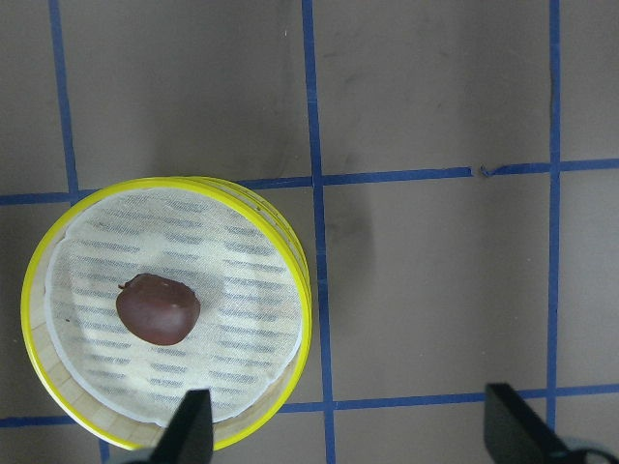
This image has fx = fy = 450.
Distance from camera to point (347,350): does it exceed 97 cm? True or false?
Answer: False.
Range to point (71,318)? Give it in centimeters.
Answer: 37.5
How far is point (594,194) from point (71,318)? Give it in centimeters.
Answer: 50.8
is point (594,194) more distant from the lens than point (268,228)
True or false?
Answer: True.
